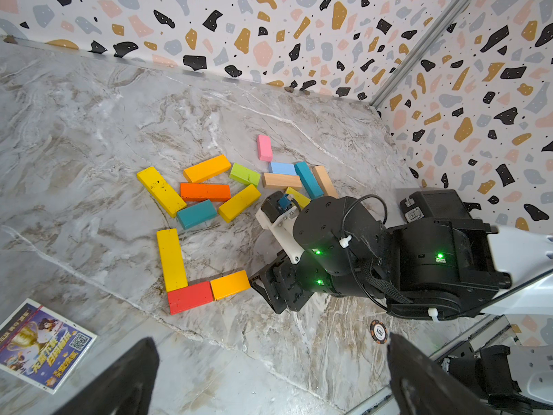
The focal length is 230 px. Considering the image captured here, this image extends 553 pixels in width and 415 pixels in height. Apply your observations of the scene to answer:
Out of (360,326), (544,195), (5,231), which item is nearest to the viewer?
(5,231)

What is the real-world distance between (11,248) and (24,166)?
11.9 centimetres

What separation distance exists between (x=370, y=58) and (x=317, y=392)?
2.669ft

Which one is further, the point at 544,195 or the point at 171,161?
the point at 544,195

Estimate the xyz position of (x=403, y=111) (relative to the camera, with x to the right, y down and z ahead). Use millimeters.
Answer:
(432, -303, 817)

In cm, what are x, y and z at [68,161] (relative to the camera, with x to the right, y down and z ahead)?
(-32.8, -6.8, 36.2)

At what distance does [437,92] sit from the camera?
0.729m

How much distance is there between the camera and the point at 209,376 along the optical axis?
12.24 inches

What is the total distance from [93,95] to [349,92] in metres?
0.719

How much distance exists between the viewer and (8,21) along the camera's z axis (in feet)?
1.367

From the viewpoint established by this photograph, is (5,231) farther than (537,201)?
No

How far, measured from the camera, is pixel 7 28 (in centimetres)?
42.4

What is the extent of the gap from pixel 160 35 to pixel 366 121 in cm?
62.3

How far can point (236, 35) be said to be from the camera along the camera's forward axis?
1.832 ft

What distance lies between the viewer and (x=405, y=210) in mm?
630

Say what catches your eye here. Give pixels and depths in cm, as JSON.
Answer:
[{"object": "printed card", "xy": [34, 345], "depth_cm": 24.6}]

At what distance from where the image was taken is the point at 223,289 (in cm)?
35.5

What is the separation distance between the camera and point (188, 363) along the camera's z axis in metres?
0.308
